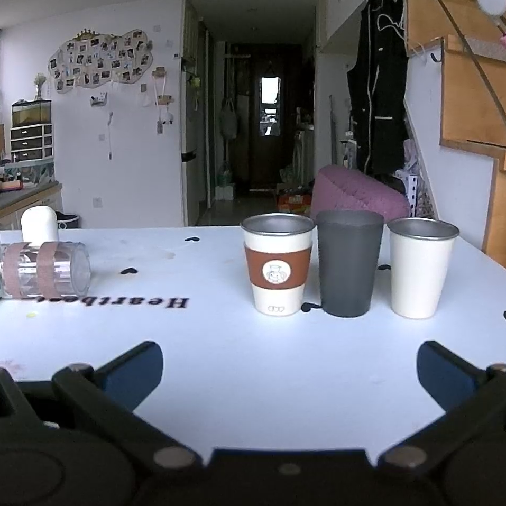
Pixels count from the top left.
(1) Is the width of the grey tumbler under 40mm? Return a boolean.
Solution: False
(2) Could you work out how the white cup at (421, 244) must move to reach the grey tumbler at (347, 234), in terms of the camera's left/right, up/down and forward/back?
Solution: Left 75mm / up 10mm / forward 12mm.
